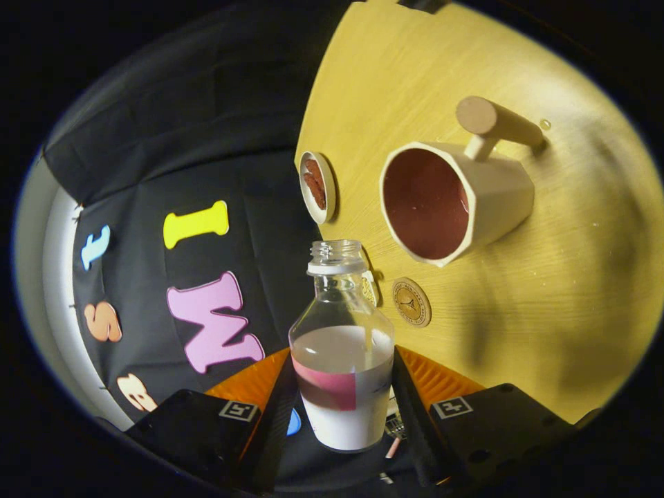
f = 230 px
Question: Give me the direct distance from the spot at pixel (416, 203) to the wooden table located at (521, 297). Measure in mm. Roughly is fine. Write numbers in words.
Answer: one hundred forty-one millimetres

Question: Is the wooden table located at (521, 297) nearer the camera than the small white dish located at (317, 187), or is it the reverse?
Answer: the wooden table

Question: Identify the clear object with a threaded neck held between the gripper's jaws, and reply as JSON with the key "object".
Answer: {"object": "bottle"}

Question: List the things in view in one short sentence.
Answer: In view are a bottle of white liquid, a gripper, a cream faceted mug, a small white dish, a round tan disc, a wooden table and colourful letters on black fabric.

Question: Which is further into the scene, the round tan coaster located at (411, 301) or the cream faceted cup located at (452, 200)?
Answer: the round tan coaster

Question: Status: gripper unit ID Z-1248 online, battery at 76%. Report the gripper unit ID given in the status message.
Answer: Z-1248

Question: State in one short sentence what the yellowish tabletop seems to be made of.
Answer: The tabletop seems to be made of light wood.

